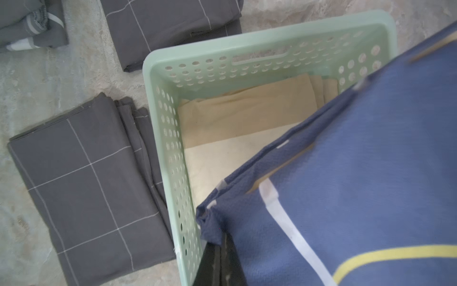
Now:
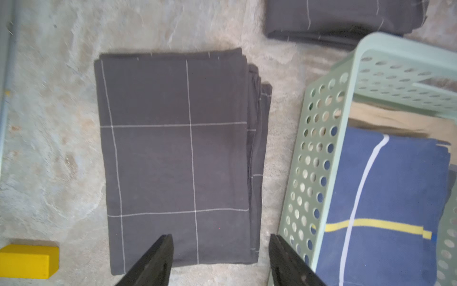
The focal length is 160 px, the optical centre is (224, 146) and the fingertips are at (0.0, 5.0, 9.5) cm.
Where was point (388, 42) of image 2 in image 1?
[167, 53]
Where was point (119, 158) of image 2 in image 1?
[49, 208]
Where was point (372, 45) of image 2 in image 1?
[153, 61]
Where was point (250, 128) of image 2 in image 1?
[135, 149]
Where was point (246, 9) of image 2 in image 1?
[106, 58]
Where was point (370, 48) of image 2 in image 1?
[154, 63]
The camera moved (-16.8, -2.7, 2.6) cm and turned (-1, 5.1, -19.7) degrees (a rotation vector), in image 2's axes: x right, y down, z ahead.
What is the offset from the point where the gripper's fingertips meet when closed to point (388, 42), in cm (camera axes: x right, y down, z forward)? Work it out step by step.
Same point in image 1: (167, 53)
Lens distortion: small
Corrected for the turn = (167, 53) rotated by (1, -5.1, 19.7) degrees = (187, 30)
Parallax in x = 187 - 388 = -201 px
Pixels from centre = 187 - 224 = -37 px
Depth = (focal length × move right - pixels from centre × move ahead) / parallax = (160 × (-16.8) - (-37) × 2.6) / (-201) = (-2688 - (-96.2)) / (-201) = -2591.8 / (-201) = 12.9 cm
Right of the camera ≈ 13.3 cm
Down from the camera ≈ -7.8 cm
Offset = (right, down, depth) - fingertips = (13.3, -7.8, 12.9) - (0.0, 5.0, 9.5) = (13.3, -12.8, 3.4) cm
Would closing now pinch that exact spot? no
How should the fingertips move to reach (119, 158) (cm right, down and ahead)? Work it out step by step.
Same point in image 1: (49, 208)
Lens distortion: small
Corrected for the turn = (49, 208) rotated by (1, -5.1, 19.7) degrees = (3, 140)
Parallax in x = 3 - 119 = -116 px
Pixels from centre = 3 - 224 = -221 px
Depth = (focal length × move right - pixels from centre × move ahead) / parallax = (160 × (-16.8) - (-221) × 2.6) / (-116) = (-2688 - (-574.6)) / (-116) = -2113.4 / (-116) = 18.2 cm
Right of the camera = (x - centre x) × depth / focal length = (119 - 224) × 18.2 / 160 = -11.9 cm
Down from the camera = (y - centre y) × depth / focal length = (158 - 146) × 18.2 / 160 = 1.4 cm
Offset = (right, down, depth) - fingertips = (-11.9, 1.4, 18.2) - (0.0, 5.0, 9.5) = (-11.9, -3.6, 8.7) cm
Would closing now pinch that exact spot? no
